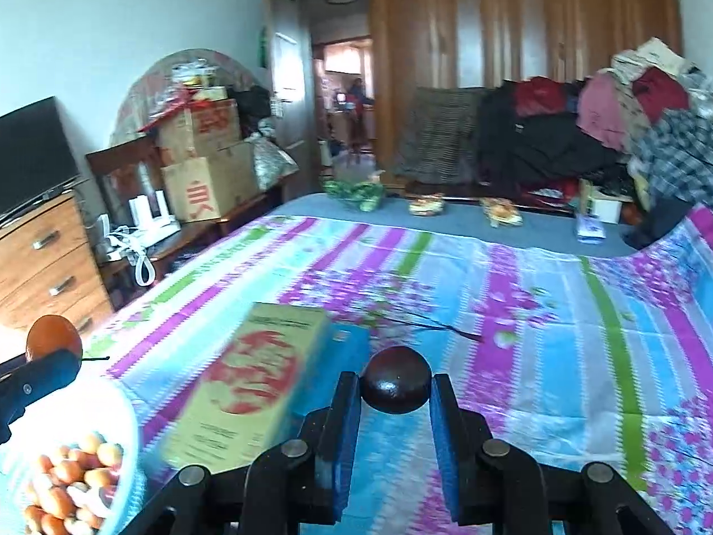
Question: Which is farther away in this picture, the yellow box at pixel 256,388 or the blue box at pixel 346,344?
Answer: the blue box

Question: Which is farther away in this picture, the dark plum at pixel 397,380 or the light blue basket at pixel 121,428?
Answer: the light blue basket

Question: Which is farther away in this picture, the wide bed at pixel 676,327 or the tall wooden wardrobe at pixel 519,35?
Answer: the tall wooden wardrobe

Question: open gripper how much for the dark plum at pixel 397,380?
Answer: about 1.0 inches

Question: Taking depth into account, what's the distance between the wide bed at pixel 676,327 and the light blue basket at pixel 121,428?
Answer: about 37.4 inches

